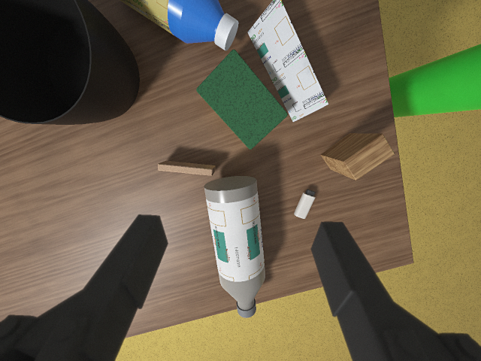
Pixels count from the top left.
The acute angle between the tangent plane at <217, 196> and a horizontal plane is 24°.
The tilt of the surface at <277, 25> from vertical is 45°.
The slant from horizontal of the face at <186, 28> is 60°.
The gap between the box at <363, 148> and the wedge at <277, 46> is 5.6 cm.
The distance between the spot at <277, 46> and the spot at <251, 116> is 8.5 cm.
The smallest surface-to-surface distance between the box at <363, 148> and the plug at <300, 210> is 3.9 cm.
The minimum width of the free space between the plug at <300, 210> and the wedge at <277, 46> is 9.8 cm.
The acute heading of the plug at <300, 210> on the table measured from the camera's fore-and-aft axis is 16°.
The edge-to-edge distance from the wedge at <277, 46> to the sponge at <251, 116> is 0.9 cm.
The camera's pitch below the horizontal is 75°.
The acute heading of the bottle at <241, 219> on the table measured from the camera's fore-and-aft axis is 10°.
